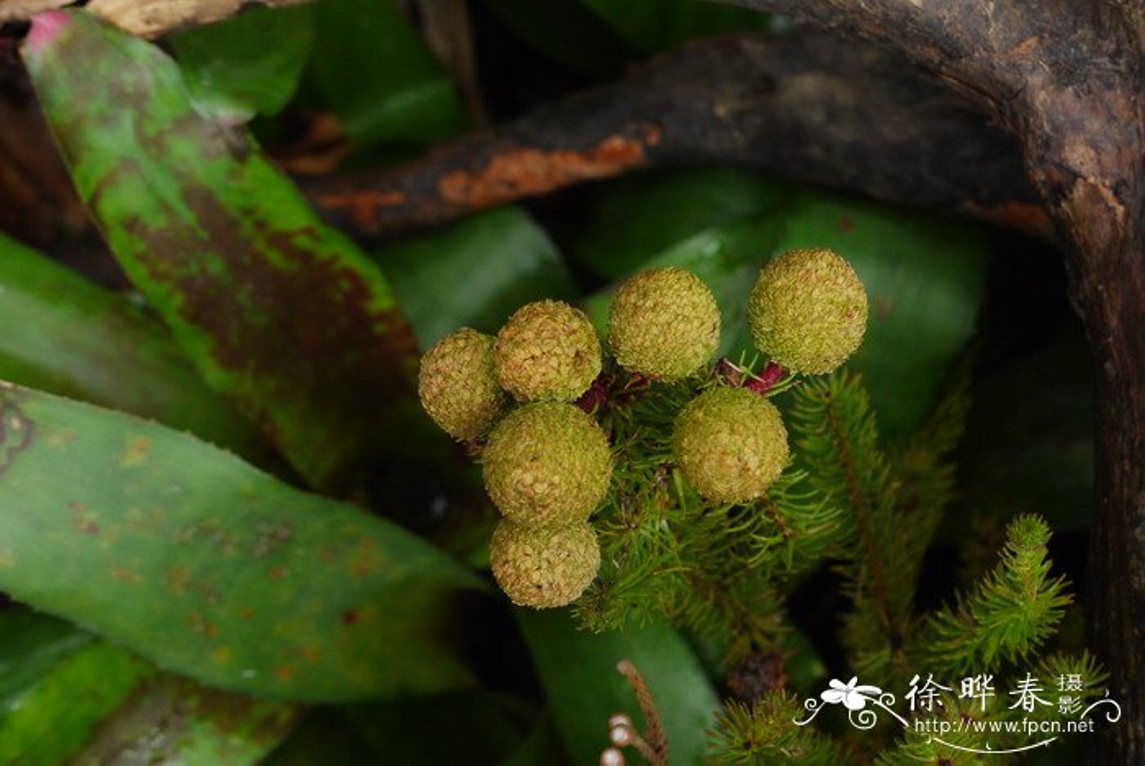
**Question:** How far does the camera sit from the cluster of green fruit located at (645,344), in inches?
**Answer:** 7.8

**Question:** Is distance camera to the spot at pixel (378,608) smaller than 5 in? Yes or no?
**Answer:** no

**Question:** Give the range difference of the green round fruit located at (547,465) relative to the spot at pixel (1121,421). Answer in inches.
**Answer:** -1.7

